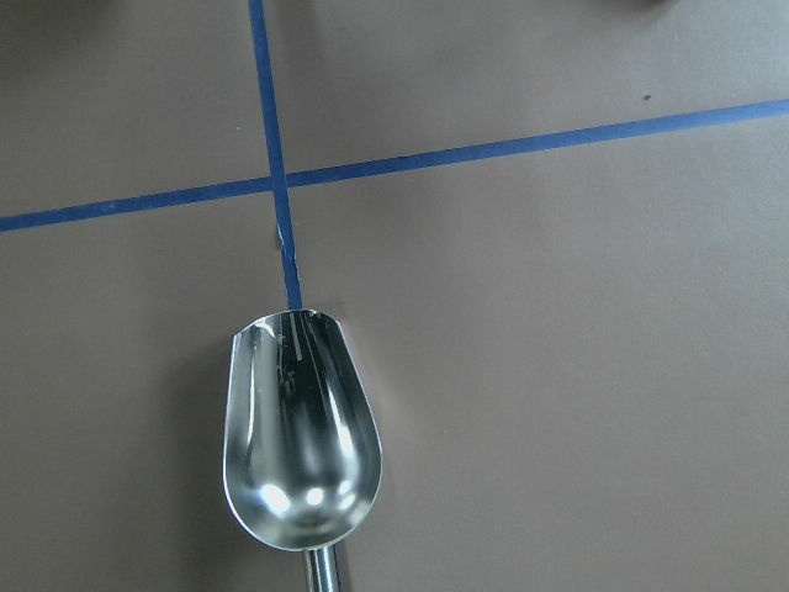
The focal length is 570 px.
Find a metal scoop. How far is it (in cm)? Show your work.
Position in the image: (302, 444)
Opposite edges: (302, 310), (302, 550)
Span in pixels = 550 - 310 = 240 px
Actual span ≈ 14.7 cm
Depth = focal length · actual span / span in pixels = 570 · 14.7 / 240 = 34.9 cm
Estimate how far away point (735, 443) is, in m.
0.378
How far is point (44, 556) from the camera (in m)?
0.389
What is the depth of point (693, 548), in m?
0.377
